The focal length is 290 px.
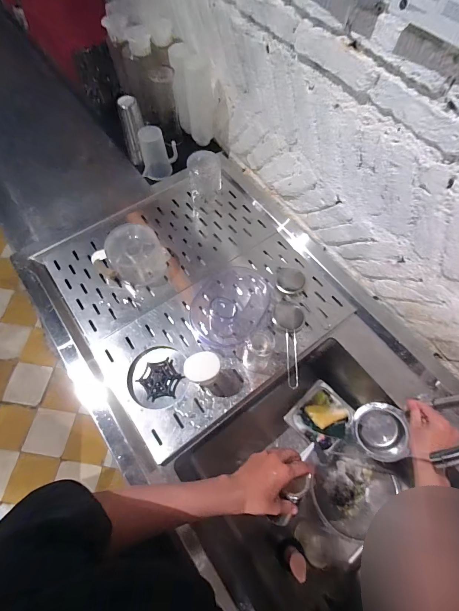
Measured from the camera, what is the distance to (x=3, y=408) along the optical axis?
1381 mm

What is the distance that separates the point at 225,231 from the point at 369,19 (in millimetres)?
514

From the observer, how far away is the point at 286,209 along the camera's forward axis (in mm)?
945

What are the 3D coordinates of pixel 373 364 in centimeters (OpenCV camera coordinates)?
(35.9, 14.6, 71.4)

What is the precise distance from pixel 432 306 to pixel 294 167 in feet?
1.662

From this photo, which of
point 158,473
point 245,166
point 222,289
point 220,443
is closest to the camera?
point 158,473

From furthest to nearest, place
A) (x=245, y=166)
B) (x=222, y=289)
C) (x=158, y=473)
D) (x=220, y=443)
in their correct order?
(x=245, y=166), (x=220, y=443), (x=222, y=289), (x=158, y=473)

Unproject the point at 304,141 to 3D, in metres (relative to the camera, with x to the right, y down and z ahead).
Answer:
(0.190, -0.417, 0.728)

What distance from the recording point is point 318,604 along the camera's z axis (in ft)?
2.143

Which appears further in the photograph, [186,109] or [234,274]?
[186,109]

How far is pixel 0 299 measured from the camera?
1.641 m

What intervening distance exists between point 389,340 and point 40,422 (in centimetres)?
152.5

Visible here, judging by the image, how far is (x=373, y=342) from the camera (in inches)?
28.72

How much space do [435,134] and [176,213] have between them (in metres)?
0.642

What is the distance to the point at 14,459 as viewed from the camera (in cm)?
136.8

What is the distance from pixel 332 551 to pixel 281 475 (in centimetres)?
49.8

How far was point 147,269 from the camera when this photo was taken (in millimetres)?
775

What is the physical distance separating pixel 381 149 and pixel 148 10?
0.927 m

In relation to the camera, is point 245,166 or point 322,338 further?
point 245,166

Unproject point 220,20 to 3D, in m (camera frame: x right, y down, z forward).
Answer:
(-0.022, -0.730, 0.733)

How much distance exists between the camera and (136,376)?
2.201 feet

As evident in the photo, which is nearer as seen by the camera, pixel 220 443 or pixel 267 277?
pixel 267 277

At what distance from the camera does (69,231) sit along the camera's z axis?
0.901 m
